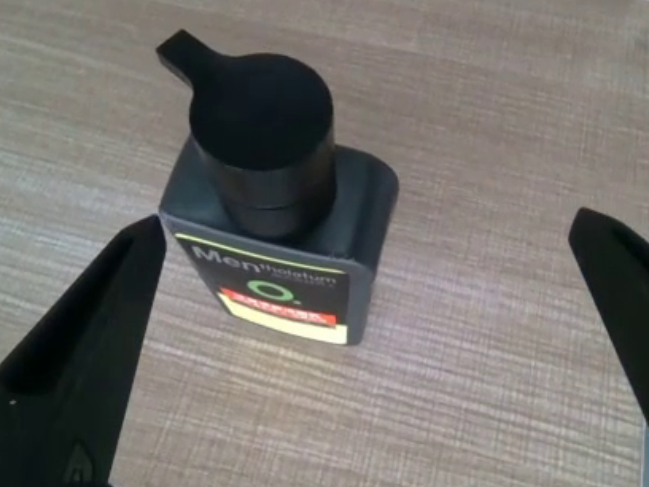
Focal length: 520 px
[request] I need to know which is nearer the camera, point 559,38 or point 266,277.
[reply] point 266,277
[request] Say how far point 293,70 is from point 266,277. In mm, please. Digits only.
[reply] 67
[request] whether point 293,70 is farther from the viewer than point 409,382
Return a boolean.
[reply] False
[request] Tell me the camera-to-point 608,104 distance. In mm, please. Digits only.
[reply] 277
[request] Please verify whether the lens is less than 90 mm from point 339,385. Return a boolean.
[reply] False
